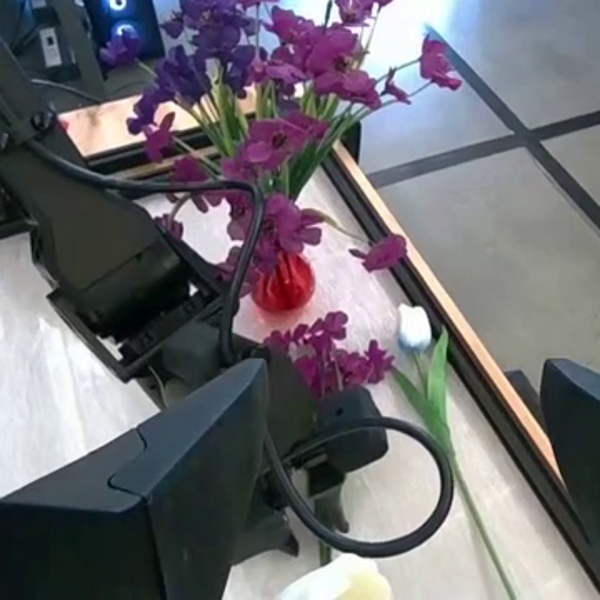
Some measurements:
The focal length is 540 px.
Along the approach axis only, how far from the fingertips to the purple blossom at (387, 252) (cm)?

25 cm.

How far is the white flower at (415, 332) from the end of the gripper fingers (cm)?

42 cm.

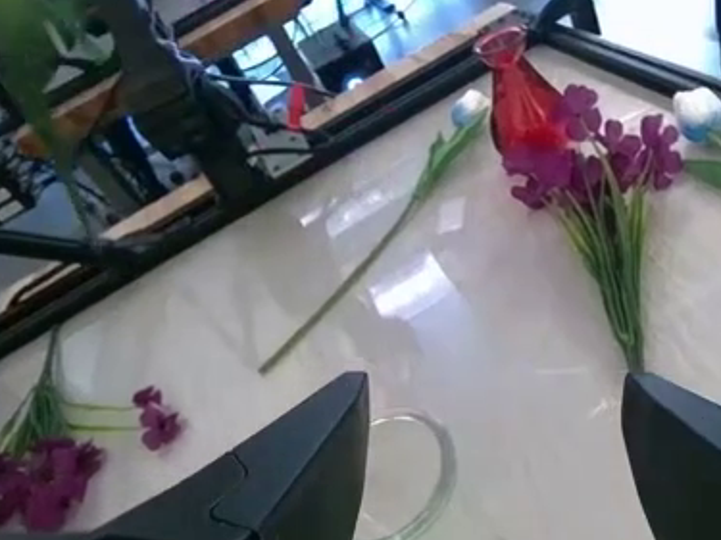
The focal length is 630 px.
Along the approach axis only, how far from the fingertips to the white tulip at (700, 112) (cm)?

36 cm.

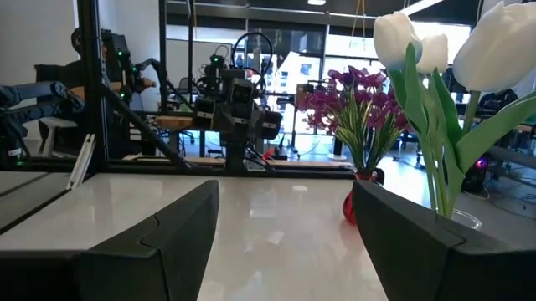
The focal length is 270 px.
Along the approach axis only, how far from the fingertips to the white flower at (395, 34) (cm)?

14 cm.

